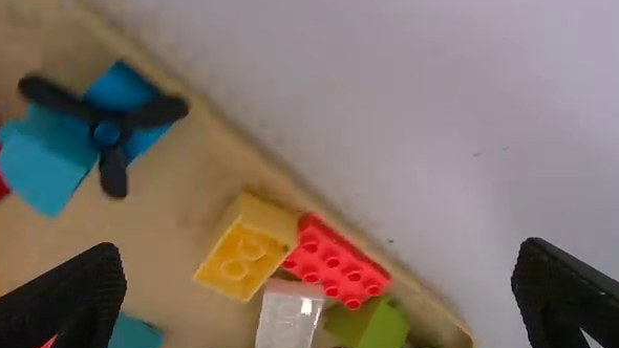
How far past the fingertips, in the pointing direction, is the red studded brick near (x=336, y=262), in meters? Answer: The red studded brick near (x=336, y=262) is 0.088 meters ahead.
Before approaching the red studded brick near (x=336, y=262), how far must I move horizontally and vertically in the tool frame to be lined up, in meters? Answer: Aligning the claw with the red studded brick near (x=336, y=262) in the end effector's frame takes 0.009 meters to the right and 0.090 meters down.
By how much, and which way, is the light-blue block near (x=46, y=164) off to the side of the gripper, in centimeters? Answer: It's 10.3 centimeters to the left.
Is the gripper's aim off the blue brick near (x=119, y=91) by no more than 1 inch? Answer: no
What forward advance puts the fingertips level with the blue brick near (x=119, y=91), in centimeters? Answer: Around 7.4 centimeters to go.
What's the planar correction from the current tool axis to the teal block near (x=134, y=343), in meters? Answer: To center the teal block near (x=134, y=343) on the tool axis, the gripper moves 0.108 meters to the left and 0.153 meters down.
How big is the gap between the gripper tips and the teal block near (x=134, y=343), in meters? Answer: Close to 0.206 meters.
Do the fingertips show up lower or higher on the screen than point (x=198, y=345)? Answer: The fingertips are higher in the picture.
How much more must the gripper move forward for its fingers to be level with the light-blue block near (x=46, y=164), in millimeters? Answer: The light-blue block near (x=46, y=164): 60 millimeters.
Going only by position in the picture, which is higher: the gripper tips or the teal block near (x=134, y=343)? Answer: The gripper tips are higher in the picture.
